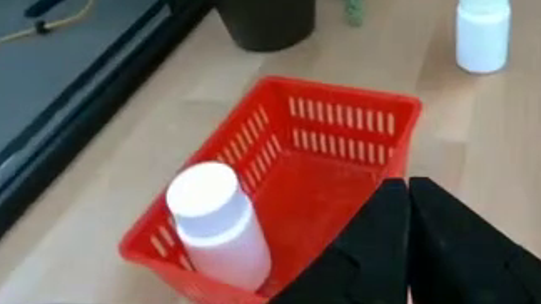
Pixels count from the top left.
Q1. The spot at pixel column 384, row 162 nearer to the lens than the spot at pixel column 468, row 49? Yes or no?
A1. Yes.

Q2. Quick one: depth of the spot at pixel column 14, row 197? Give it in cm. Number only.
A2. 39.1

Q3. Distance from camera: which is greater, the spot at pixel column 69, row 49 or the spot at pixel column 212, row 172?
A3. spot at pixel column 69, row 49

